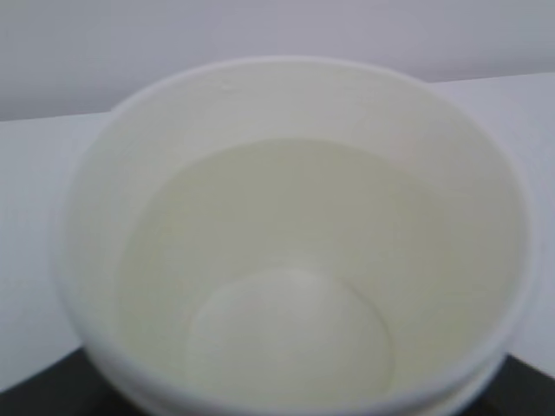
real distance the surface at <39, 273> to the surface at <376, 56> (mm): 254
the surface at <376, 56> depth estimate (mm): 312
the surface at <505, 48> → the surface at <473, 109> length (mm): 78
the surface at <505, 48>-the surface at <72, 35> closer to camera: surface at <72, 35>
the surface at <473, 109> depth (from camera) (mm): 290
